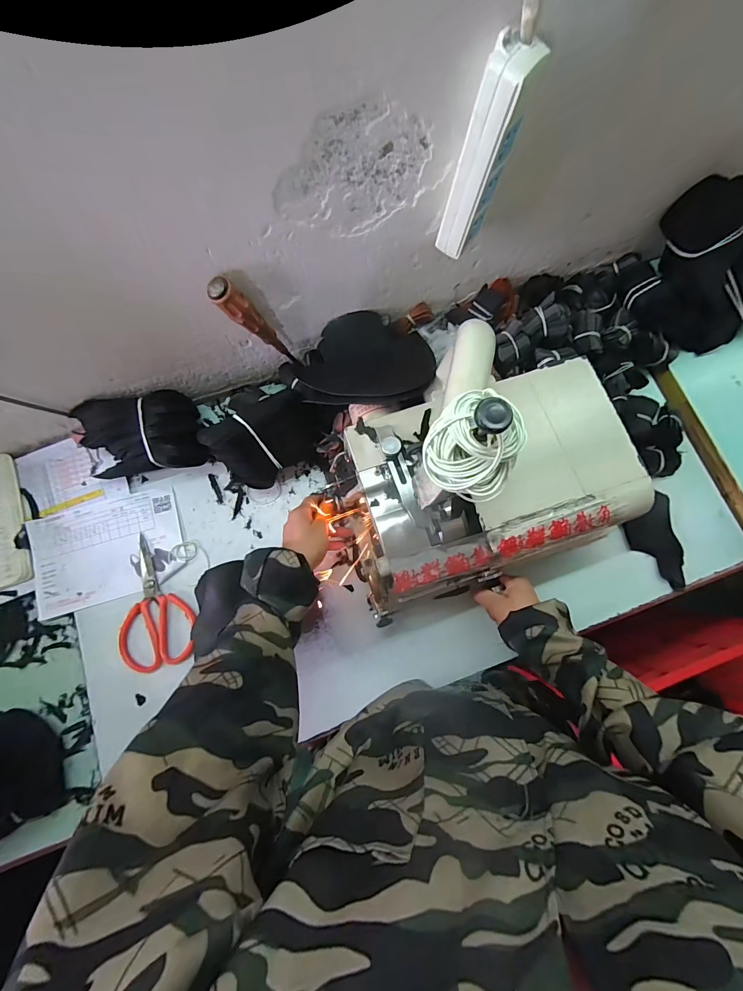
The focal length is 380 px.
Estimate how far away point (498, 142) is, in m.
0.354
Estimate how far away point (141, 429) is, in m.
0.528
